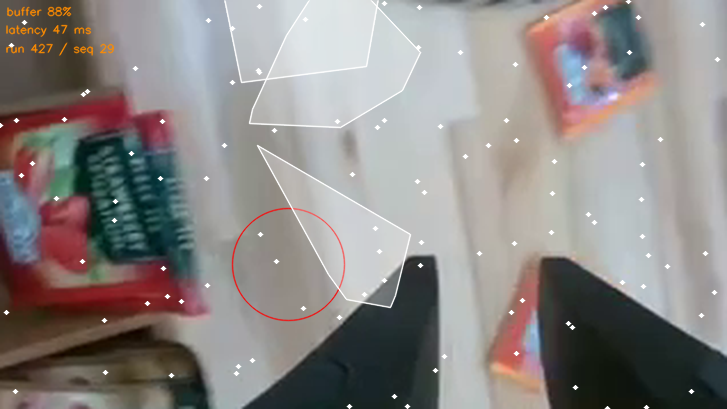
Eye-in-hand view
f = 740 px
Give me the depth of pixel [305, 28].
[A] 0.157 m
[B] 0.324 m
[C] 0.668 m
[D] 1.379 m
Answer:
[B] 0.324 m
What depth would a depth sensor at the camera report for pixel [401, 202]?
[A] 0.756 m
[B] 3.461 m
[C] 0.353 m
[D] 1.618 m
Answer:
[C] 0.353 m
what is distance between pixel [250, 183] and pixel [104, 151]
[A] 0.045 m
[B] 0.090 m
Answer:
[B] 0.090 m
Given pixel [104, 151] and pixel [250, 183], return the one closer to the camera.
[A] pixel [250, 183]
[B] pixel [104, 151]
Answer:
[B] pixel [104, 151]
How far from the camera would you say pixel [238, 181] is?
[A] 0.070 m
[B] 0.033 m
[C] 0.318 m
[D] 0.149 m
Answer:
[C] 0.318 m
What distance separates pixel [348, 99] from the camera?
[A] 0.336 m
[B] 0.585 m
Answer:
[A] 0.336 m
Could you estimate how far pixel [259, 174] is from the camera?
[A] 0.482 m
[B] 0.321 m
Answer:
[B] 0.321 m
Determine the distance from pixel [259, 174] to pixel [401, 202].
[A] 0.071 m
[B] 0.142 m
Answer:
[A] 0.071 m
